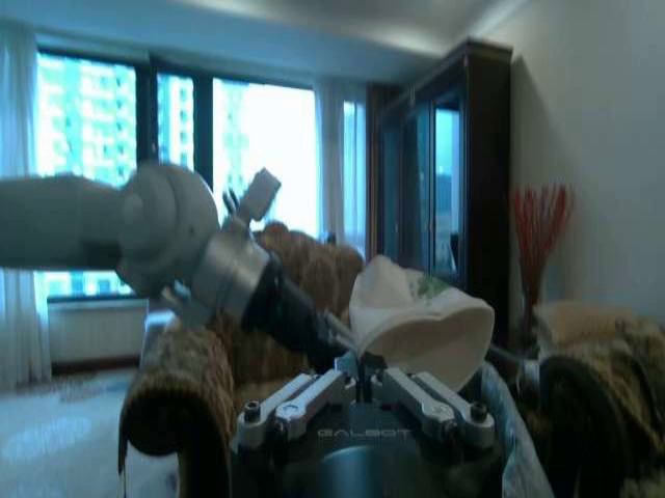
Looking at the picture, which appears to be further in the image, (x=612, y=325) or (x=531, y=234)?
(x=531, y=234)

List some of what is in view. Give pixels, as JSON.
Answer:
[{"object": "paper", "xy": [417, 317]}]

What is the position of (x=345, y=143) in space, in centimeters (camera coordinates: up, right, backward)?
(100.2, 11.5, -407.9)

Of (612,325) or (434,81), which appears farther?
(434,81)

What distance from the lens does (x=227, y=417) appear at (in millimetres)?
1151

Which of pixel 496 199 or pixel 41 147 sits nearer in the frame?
pixel 496 199

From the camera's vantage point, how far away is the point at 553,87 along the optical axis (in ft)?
7.575

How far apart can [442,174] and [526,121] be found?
67.2 centimetres

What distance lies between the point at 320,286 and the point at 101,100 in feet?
9.828

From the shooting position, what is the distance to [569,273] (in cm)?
218.0

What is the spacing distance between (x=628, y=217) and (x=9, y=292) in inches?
186.84

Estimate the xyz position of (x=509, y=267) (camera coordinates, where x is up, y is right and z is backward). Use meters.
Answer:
(-0.076, 1.371, -2.657)

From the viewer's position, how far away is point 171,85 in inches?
141.02

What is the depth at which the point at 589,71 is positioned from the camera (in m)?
2.076

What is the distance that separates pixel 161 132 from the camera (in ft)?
11.673

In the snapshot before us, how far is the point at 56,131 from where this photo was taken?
3.243 metres

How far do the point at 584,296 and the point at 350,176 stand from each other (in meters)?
2.608

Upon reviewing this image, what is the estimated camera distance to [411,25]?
10.202 feet
